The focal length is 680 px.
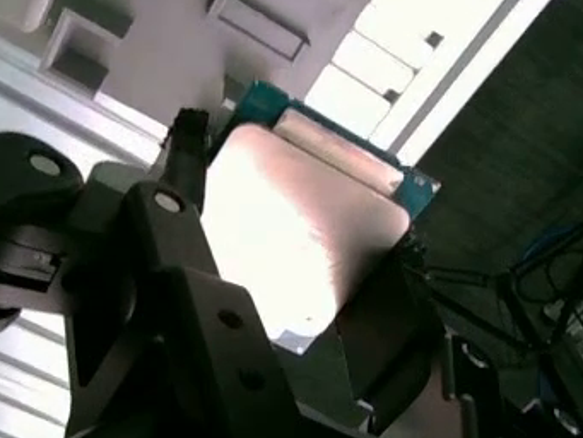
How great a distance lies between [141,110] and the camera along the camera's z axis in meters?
0.406

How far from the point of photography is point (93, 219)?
0.341ft

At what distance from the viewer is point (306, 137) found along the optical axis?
5.53 inches

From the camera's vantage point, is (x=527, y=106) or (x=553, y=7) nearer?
(x=553, y=7)

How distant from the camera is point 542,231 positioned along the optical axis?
1.469 meters

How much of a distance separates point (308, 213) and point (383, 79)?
11.35 inches

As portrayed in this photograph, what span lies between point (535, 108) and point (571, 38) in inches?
5.34

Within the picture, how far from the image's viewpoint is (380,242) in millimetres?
147

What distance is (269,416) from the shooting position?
0.073 metres

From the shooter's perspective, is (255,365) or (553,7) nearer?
(255,365)

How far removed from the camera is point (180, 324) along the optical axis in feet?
0.268

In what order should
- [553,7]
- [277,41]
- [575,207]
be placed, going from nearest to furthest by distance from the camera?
[277,41]
[553,7]
[575,207]

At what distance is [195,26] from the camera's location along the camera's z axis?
38.3cm

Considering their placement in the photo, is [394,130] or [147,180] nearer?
[147,180]

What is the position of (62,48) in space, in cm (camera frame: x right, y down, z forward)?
(-12.3, -9.1, 36.1)

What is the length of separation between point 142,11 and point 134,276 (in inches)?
12.33

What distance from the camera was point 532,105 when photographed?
4.354 ft

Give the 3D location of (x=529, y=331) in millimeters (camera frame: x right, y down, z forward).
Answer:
(419, 200, 1230)

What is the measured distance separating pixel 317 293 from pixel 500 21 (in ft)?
0.995

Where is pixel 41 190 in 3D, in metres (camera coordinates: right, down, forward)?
(-0.037, -0.004, 0.097)

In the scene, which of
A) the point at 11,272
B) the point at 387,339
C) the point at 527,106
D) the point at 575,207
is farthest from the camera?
the point at 575,207

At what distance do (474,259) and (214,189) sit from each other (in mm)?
1414
